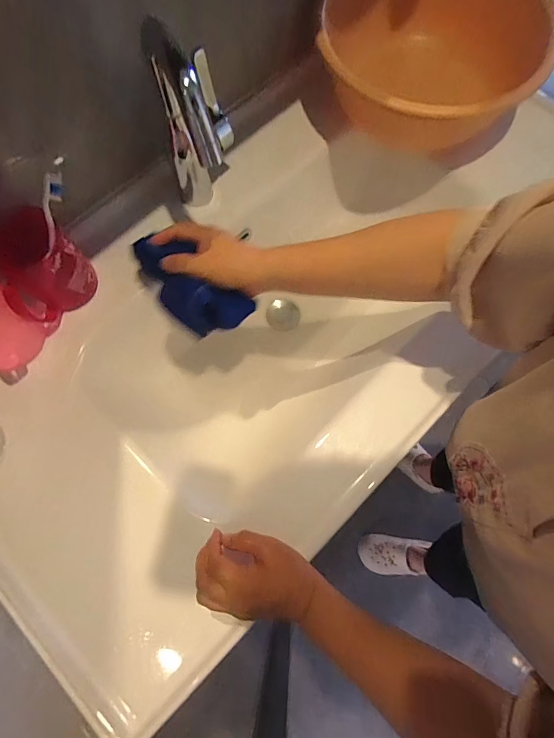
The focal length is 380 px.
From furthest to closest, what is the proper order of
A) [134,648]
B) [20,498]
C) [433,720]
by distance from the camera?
[20,498] → [134,648] → [433,720]

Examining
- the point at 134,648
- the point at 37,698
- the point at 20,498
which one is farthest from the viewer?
the point at 20,498

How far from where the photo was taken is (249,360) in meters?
0.64

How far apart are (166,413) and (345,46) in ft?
2.22

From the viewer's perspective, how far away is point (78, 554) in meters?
0.45

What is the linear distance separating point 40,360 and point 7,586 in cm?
26.2

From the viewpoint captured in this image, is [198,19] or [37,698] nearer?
[37,698]

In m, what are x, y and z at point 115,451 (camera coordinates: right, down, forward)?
(-0.222, 0.117, 0.525)

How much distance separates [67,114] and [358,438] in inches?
22.77

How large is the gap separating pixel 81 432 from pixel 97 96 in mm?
436

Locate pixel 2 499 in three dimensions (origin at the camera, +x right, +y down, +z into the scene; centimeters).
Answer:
(-31.9, 15.4, 44.5)

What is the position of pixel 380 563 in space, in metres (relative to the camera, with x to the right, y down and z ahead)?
(0.305, 0.571, 1.051)

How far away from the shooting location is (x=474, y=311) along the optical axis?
1.143 feet

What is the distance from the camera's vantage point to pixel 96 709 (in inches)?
13.76

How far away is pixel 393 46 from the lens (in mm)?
664

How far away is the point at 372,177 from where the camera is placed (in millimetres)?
655

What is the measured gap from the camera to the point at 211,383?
609mm

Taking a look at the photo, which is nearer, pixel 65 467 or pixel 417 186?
pixel 65 467

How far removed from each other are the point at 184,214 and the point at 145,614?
54.3cm

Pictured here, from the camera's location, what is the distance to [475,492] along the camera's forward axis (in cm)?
33.9

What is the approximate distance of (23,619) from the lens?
38.6 centimetres

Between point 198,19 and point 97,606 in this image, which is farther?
point 198,19

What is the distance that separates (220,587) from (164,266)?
33.7cm
